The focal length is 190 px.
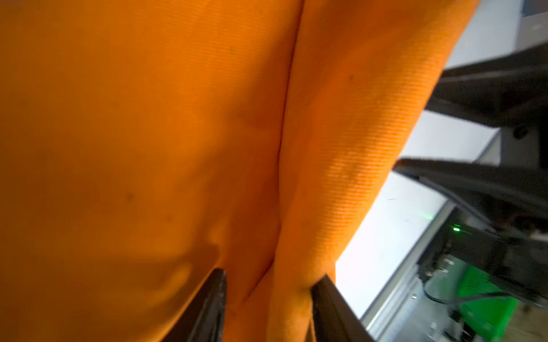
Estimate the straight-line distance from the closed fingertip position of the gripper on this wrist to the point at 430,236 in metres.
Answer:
0.387

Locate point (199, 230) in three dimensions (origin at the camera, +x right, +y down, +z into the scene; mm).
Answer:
(-37, 31, 100)

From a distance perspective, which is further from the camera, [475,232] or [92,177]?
[475,232]

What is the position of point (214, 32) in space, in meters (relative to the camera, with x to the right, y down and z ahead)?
(-0.022, -0.050, 0.076)

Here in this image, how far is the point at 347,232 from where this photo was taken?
0.238ft

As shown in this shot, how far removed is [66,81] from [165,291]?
93mm

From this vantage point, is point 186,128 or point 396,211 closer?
point 186,128

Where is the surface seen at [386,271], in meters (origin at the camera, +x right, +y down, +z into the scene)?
(0.171, 0.144, 0.283)

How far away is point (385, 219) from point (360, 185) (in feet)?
0.706

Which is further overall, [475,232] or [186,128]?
[475,232]

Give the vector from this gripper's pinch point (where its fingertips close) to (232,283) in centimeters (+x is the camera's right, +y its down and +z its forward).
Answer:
(-2.3, 1.4, 1.9)

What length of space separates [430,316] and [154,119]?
721mm

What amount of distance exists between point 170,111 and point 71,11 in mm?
37

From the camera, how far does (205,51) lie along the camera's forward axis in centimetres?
7.6

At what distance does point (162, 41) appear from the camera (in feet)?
0.230

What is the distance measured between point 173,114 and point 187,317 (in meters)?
0.069

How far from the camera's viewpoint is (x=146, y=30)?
0.067 m

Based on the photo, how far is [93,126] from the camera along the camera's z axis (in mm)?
68

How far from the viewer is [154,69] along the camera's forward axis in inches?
2.81

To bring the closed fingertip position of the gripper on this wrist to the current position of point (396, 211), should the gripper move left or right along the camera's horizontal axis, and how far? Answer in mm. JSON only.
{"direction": "right", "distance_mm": 167}

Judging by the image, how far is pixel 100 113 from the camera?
6.8 centimetres

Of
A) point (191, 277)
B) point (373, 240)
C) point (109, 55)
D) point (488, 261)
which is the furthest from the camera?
point (488, 261)

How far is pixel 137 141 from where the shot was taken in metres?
0.076

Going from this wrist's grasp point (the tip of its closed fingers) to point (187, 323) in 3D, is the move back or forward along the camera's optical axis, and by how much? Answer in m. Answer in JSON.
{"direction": "back", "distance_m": 0.034}

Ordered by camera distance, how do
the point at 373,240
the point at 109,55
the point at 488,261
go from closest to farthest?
the point at 109,55, the point at 373,240, the point at 488,261

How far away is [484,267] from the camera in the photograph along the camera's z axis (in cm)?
32.6
